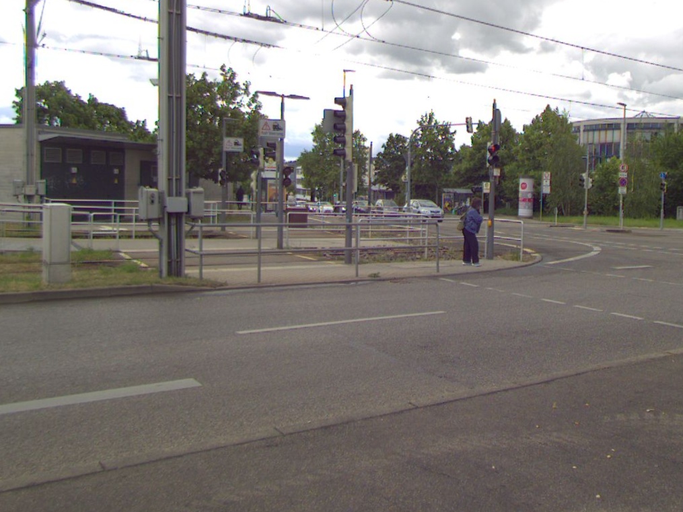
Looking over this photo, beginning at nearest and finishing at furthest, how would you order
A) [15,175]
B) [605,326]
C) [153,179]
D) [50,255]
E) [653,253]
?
[605,326] → [50,255] → [153,179] → [653,253] → [15,175]

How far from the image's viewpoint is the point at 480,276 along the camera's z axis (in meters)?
12.5

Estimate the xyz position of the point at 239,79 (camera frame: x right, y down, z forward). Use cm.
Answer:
(-512, -859, 3335)

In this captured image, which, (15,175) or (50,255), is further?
(15,175)

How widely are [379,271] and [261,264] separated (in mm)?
2767

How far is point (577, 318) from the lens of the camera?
820cm

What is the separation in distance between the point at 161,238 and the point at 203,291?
1.77m

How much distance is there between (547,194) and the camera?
61.3m

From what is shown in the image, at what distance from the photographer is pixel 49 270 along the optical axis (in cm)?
1045

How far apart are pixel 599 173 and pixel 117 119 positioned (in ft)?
157

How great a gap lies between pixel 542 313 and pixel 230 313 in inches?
158

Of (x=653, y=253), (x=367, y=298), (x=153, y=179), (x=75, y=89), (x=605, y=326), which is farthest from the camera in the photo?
(x=75, y=89)

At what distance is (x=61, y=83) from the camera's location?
51.1m

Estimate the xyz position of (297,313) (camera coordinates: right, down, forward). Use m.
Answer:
(-0.53, 0.68, 8.39)

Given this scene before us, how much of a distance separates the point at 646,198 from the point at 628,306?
1938 inches

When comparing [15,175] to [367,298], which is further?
[15,175]

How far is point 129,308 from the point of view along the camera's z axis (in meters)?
8.74

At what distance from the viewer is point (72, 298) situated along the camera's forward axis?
946 cm

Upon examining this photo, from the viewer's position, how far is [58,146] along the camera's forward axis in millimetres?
28426

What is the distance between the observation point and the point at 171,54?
1116 centimetres

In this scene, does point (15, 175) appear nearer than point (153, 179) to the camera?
No

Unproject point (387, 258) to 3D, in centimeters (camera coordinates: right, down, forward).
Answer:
(110, 3, 1552)

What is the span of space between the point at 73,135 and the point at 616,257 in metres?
22.4
